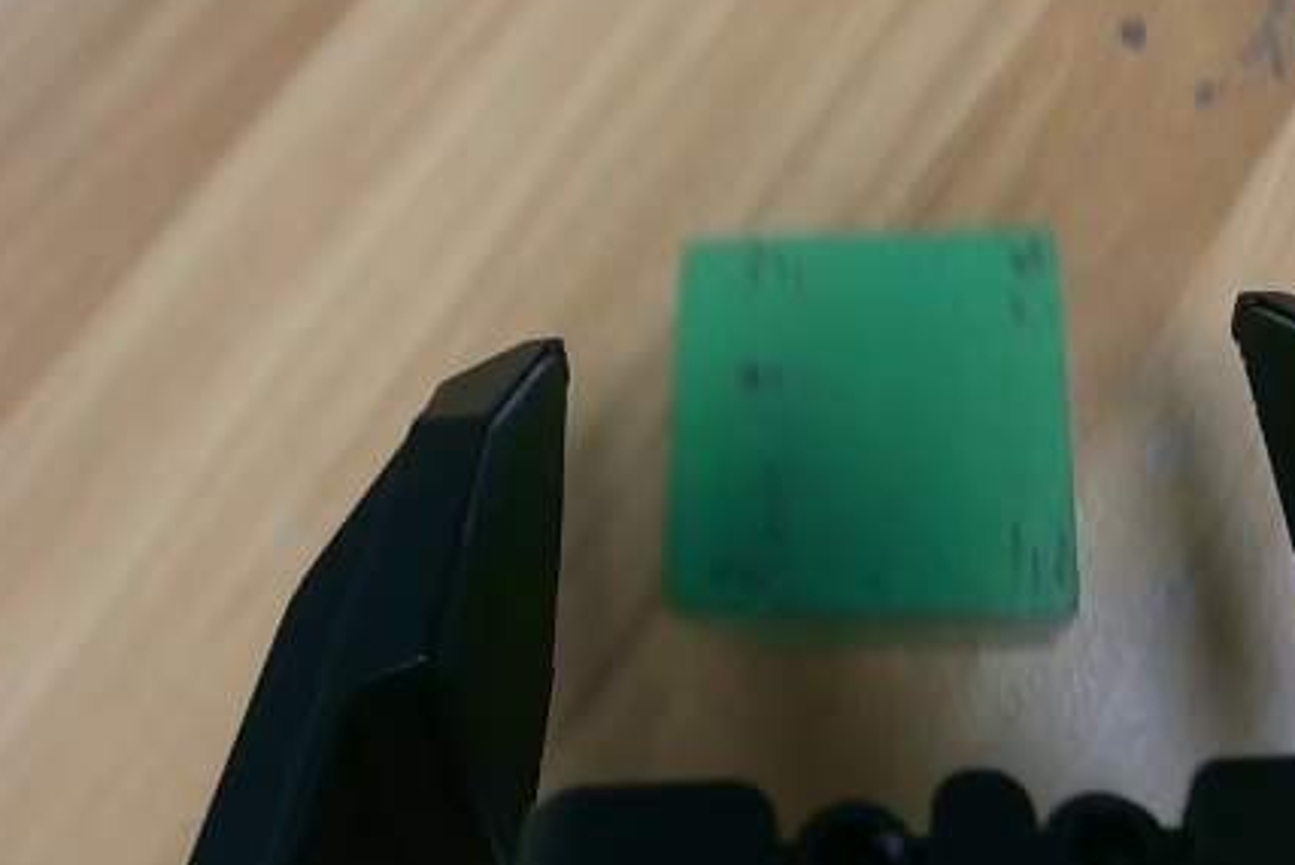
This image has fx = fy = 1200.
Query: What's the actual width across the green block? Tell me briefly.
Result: About 4 cm.
